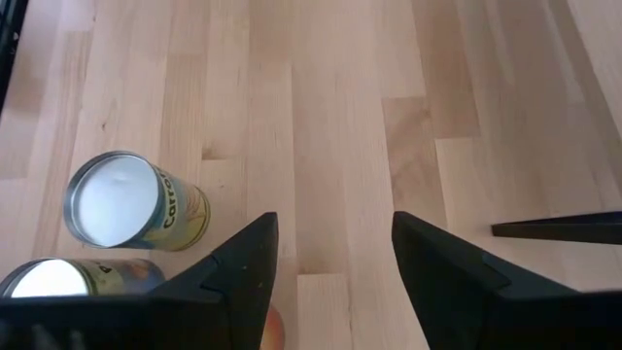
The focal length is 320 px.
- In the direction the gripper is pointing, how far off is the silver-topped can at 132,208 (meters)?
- 0.096 meters
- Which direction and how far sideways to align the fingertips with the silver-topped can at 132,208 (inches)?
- left: 5.2 inches
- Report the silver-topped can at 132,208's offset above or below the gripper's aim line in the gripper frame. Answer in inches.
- down: 1.7 inches
